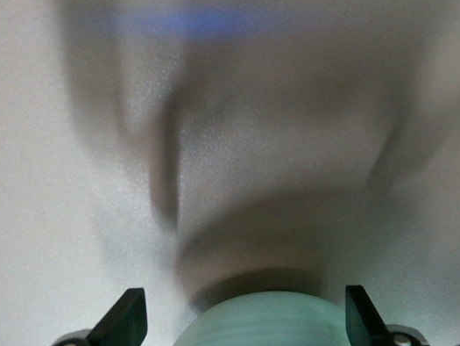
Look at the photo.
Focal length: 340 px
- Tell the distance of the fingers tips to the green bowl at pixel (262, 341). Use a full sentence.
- The green bowl at pixel (262, 341) is located 0.029m from the end effector's fingertips.
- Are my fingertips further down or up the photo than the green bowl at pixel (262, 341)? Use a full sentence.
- The fingertips are further up in the photo.
